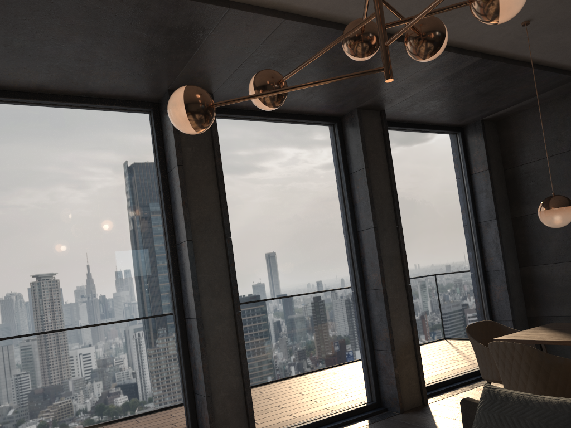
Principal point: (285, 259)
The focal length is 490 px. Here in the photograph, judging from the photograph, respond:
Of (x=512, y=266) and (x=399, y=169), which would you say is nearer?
(x=399, y=169)

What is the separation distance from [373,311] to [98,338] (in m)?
2.58

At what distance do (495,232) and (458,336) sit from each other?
4.30 ft

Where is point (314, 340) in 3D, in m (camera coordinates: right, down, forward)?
(0.27, 0.77, 4.65)

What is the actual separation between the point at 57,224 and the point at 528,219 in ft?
16.6

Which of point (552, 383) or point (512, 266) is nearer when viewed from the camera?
point (552, 383)

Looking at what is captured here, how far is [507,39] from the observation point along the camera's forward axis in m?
3.90

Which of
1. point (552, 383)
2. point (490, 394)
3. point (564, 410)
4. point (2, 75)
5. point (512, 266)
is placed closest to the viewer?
point (564, 410)

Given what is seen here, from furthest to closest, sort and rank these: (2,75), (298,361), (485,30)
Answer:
(298,361) > (485,30) > (2,75)

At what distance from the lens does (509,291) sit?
5770 mm

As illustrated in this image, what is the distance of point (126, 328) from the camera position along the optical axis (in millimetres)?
3785

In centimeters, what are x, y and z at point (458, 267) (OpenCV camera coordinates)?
(203, 10, 580)

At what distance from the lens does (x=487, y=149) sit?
5858 millimetres

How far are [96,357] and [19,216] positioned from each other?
1151 mm

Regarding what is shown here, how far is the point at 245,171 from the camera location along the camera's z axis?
4477mm

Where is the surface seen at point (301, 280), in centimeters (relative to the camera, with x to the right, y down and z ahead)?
(16, 20, 466)

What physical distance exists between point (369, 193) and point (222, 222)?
161 cm

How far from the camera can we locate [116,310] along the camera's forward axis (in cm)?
376

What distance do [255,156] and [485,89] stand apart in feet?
7.77

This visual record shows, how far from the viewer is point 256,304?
4.38 m

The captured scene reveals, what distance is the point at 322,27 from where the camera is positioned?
10.6ft

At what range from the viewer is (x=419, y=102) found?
4.97 metres
